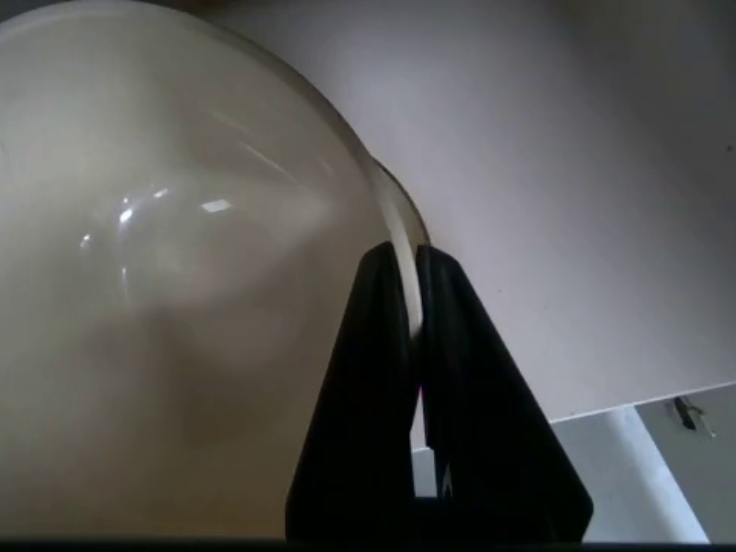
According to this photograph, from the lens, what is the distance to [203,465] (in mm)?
181

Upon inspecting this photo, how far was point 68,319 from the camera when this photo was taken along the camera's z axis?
0.188 meters

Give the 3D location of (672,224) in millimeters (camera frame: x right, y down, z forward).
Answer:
(121, -21, 200)

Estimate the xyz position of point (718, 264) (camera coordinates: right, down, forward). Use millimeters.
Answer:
(135, -4, 193)

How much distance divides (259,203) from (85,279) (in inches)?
2.92

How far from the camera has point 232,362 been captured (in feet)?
0.624

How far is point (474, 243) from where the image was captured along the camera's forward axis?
0.214 m

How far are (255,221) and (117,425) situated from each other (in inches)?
3.56

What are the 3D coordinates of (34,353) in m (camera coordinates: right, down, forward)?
(-0.121, 0.028, 0.182)

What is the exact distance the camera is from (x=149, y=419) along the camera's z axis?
0.188 m

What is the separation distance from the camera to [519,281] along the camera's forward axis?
207 mm

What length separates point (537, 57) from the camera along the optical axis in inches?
8.83

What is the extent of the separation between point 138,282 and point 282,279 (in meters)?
0.058

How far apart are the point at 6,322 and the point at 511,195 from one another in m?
0.201

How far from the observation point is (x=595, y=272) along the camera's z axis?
20.2cm

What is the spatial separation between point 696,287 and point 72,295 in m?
0.238

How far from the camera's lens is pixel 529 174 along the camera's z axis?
21.6 cm

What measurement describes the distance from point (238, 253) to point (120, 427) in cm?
7.7
